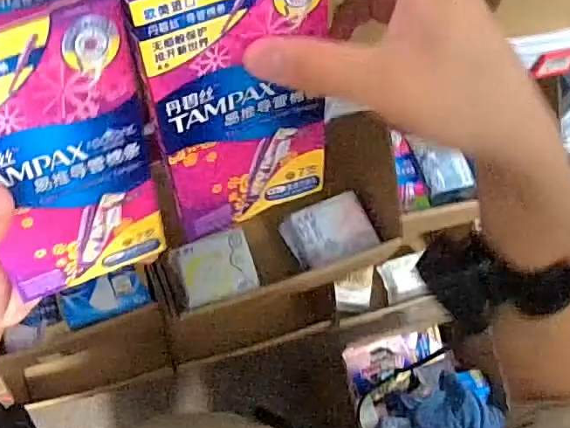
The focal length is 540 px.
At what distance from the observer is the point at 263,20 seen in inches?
8.05

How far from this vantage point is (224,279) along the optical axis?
0.655 metres

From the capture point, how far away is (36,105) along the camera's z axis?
0.607ft

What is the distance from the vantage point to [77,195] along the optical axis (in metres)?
0.223

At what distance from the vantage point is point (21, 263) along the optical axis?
231 mm

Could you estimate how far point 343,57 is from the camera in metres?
0.198

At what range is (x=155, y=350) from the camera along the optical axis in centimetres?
89.9
